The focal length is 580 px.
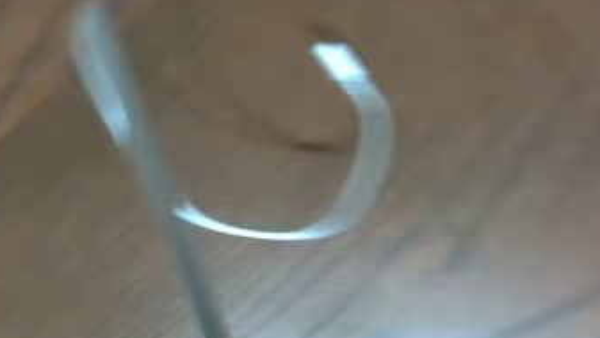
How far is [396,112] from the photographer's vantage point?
0.258 meters

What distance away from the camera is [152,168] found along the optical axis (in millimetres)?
264

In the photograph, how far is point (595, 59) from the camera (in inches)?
9.97

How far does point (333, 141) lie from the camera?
0.260m

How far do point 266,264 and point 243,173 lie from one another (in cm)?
4.3

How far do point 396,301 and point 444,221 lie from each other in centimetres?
4.2

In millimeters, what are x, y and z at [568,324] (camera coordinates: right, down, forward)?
(116, 68, 263)

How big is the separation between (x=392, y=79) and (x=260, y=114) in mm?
58

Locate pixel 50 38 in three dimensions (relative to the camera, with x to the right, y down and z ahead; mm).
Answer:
(-116, -61, 261)

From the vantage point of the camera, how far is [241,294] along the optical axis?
0.267m

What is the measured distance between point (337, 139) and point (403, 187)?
1.40 inches

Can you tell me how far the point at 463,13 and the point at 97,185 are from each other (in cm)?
17.8

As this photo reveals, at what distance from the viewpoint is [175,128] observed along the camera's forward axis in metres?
0.262

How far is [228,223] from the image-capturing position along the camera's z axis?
0.265 m

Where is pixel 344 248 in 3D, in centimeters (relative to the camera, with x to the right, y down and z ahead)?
(1.9, 3.6, 26.3)

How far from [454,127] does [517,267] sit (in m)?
0.067

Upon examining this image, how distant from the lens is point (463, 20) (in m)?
0.254

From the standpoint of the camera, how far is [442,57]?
25.5cm
